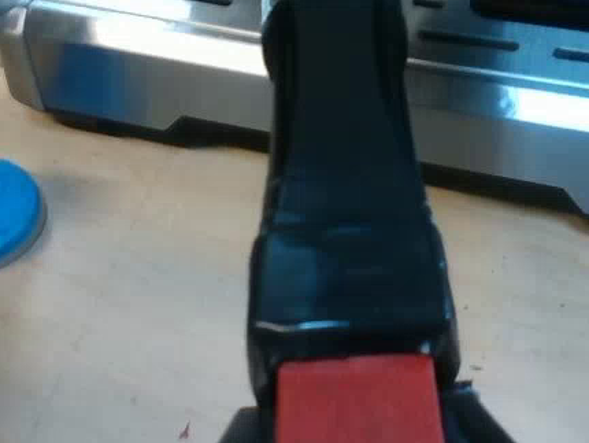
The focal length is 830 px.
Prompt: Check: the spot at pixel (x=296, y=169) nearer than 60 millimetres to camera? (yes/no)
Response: No.

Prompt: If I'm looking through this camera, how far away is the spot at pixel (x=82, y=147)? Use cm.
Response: 37.4 centimetres.

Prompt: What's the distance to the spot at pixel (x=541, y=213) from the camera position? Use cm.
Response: 32.1 centimetres.

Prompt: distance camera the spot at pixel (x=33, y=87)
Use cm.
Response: 35.8 centimetres.

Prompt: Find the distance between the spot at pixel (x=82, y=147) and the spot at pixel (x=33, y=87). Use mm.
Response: 32 millimetres.

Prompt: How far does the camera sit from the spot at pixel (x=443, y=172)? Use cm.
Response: 32.4 centimetres.

